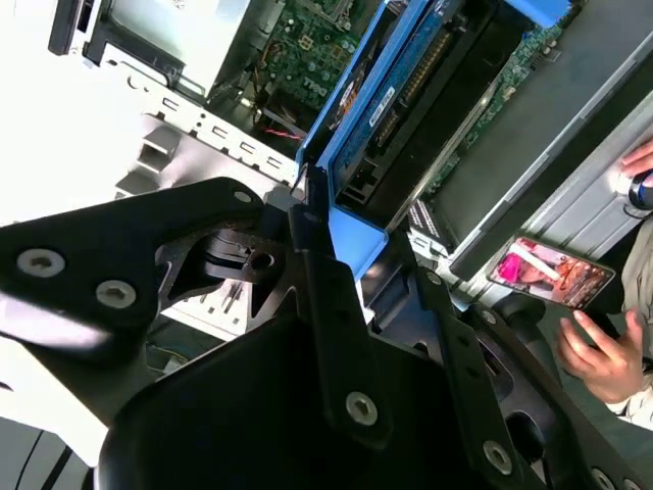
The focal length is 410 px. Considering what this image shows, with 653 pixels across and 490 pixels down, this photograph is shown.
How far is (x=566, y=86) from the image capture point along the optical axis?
0.346 metres

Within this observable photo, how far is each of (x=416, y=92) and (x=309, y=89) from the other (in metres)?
0.317

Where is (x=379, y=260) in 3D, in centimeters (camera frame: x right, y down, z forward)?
(1.9, 0.6, 13.8)

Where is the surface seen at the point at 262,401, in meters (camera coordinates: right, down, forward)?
(-0.010, 0.026, 0.066)

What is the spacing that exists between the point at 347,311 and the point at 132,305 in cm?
4.1

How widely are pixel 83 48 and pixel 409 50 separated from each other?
24.4cm

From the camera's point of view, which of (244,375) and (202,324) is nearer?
(244,375)

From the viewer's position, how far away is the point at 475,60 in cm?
11.9

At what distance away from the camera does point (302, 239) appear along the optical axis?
0.106 metres

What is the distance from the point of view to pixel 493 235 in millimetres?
328

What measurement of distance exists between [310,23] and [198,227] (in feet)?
1.189

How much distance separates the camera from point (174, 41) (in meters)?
0.273

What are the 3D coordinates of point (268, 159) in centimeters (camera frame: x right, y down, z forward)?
(-4.1, -6.2, 29.9)

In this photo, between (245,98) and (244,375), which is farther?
(245,98)

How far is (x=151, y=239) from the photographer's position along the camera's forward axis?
8.0 centimetres

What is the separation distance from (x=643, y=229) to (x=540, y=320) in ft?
1.064

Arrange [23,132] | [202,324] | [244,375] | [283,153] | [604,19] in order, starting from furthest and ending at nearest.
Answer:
1. [202,324]
2. [23,132]
3. [604,19]
4. [283,153]
5. [244,375]

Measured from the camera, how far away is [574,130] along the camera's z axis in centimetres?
28.7

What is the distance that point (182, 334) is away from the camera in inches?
64.69

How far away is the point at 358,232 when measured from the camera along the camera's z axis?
0.134 m

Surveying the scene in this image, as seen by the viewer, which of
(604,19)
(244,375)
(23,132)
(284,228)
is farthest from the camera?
(23,132)

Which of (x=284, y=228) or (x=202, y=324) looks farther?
(x=202, y=324)

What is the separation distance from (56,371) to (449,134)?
0.119 meters
